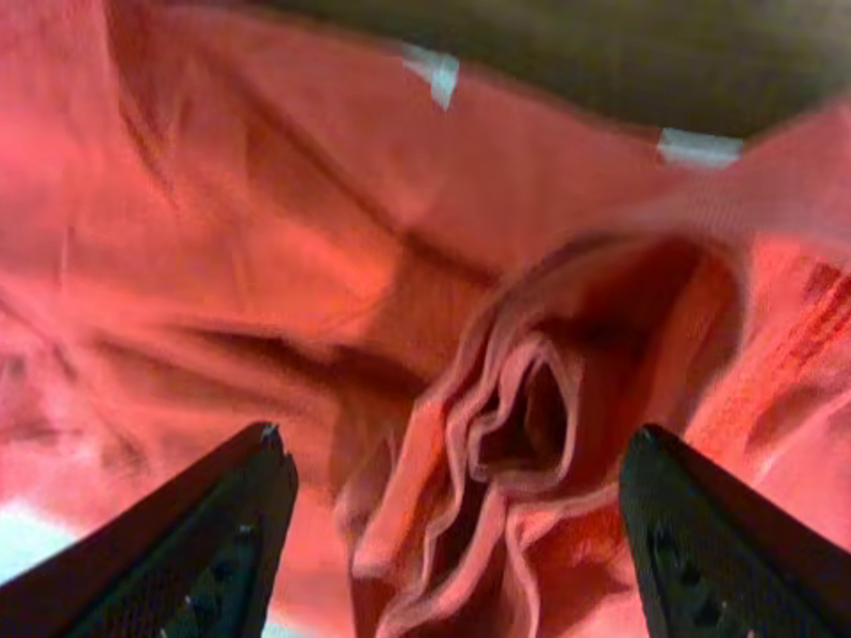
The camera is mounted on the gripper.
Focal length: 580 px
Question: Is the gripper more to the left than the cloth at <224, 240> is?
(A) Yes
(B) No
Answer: B

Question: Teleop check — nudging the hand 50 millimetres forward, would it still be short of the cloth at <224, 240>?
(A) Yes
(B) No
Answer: A

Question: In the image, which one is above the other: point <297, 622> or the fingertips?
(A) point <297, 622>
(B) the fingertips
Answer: B

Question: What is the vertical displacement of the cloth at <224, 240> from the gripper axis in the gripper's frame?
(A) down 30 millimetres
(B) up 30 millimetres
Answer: B

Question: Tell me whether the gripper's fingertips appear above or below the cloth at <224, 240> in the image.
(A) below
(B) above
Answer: A

